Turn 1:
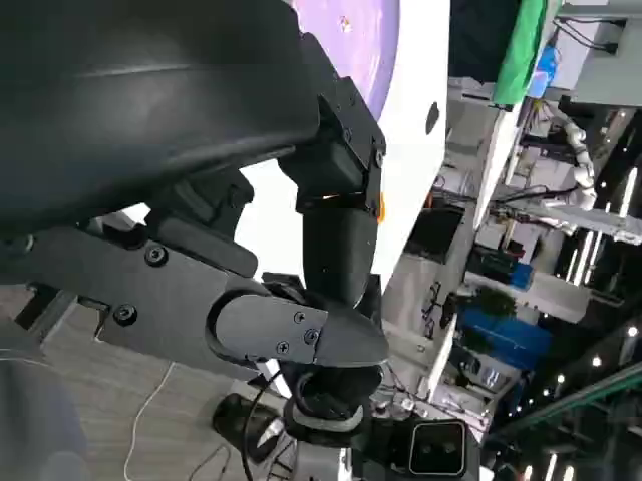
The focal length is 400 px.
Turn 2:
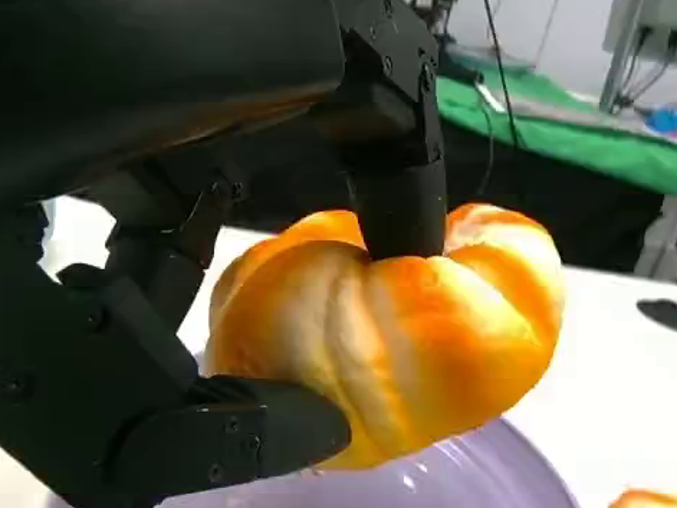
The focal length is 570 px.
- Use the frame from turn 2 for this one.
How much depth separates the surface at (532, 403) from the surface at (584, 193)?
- 1.5 feet
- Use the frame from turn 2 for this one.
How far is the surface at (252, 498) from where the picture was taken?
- 0.8 feet
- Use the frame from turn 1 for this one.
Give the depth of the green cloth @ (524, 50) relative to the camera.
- 2.7 feet
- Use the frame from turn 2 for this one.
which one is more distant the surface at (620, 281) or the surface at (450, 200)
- The surface at (450, 200)
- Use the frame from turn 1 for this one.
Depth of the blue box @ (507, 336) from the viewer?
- 15.1 feet
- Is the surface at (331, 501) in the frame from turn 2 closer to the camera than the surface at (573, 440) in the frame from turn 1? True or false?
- True
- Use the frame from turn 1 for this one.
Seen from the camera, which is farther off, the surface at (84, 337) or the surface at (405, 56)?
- The surface at (84, 337)
